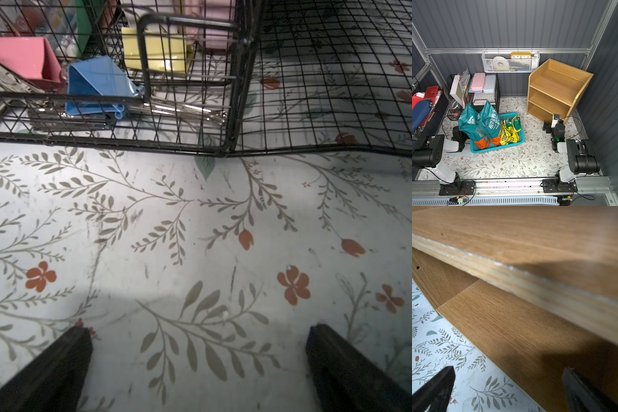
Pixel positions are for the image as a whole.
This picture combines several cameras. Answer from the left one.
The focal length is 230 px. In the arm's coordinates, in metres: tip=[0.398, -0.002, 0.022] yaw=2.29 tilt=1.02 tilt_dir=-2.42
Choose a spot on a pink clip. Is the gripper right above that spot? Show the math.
Pink clip: at (19, 57)
Spot straight below the gripper: (196, 338)
Offset right in the image ≈ -0.112 m
Offset up in the image ≈ 0.145 m
Image right, in the arm's axes = (cos(yaw), sin(yaw)) = (cos(2.29), sin(2.29)) = (-0.659, 0.752)
Image up, in the arm's axes = (-sin(yaw), cos(yaw)) = (-0.752, -0.659)
Move = offset right × image right + offset up × image up = -0.112 × (-0.659, 0.752) + 0.145 × (-0.752, -0.659) = (-0.035, -0.180) m
New position = tip + move = (0.398, -0.002) + (-0.035, -0.180) = (0.363, -0.182) m
Length of the move = √((-0.035)² + (-0.180)²) = 0.183 m
Lined up (within 0.02 m)? 0.183 ≥ 0.02, so no
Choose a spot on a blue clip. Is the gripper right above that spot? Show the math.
Blue clip: at (95, 85)
Spot straight below the gripper: (196, 338)
Offset right in the image ≈ -0.055 m
Offset up in the image ≈ 0.110 m
Image right, in the arm's axes = (cos(yaw), sin(yaw)) = (cos(2.29), sin(2.29)) = (-0.659, 0.752)
Image up, in the arm's axes = (-sin(yaw), cos(yaw)) = (-0.752, -0.659)
Move = offset right × image right + offset up × image up = -0.055 × (-0.659, 0.752) + 0.110 × (-0.752, -0.659) = (-0.046, -0.114) m
New position = tip + move = (0.398, -0.002) + (-0.046, -0.114) = (0.352, -0.116) m
Length of the move = √((-0.046)² + (-0.114)²) = 0.123 m
Lined up (within 0.02 m)? 0.123 ≥ 0.02, so no
